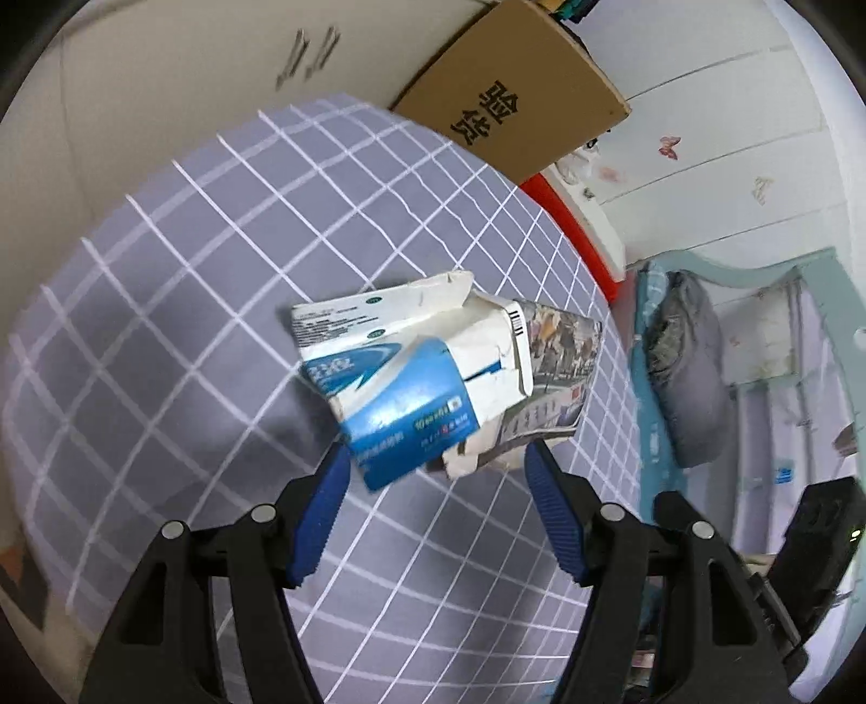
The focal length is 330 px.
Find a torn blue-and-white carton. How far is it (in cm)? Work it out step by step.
Location: (413, 365)
Edge pixels: (387, 288), (466, 438)
Size in the image = sqrt((466 - 387)**2 + (438 - 288)**2) = 170 px
True size ~ 7.8 cm
Distance from the camera = focal length * true size / size in the image = 330 * 7.8 / 170 = 15.1 cm
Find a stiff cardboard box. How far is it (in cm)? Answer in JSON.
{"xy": [515, 91], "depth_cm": 63.0}
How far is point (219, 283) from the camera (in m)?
0.134
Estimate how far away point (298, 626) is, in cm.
11.9
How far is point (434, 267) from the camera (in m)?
0.216
